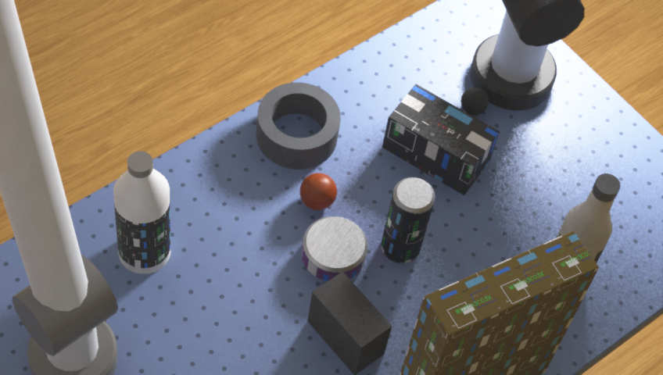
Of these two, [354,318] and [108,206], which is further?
[108,206]

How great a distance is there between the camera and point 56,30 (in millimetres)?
2737

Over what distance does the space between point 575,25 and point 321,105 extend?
0.361m

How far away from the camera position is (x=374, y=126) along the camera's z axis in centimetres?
190.1

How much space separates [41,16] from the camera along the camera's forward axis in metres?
2.755

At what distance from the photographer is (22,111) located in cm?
126.4

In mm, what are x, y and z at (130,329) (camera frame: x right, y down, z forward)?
(-253, 178, 1692)

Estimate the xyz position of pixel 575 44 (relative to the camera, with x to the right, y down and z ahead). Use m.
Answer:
(0.516, -0.301, 2.843)

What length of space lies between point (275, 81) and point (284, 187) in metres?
0.912

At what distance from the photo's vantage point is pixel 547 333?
5.204 feet

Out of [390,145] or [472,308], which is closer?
[472,308]

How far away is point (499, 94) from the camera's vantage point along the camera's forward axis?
6.279 feet

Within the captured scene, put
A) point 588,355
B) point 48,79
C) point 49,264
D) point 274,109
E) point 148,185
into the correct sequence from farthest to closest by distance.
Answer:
point 48,79 > point 274,109 > point 588,355 > point 148,185 > point 49,264

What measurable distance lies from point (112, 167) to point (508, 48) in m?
0.973

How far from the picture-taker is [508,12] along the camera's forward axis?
5.959 feet

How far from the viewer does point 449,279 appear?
1775 mm

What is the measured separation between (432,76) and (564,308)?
1.726ft
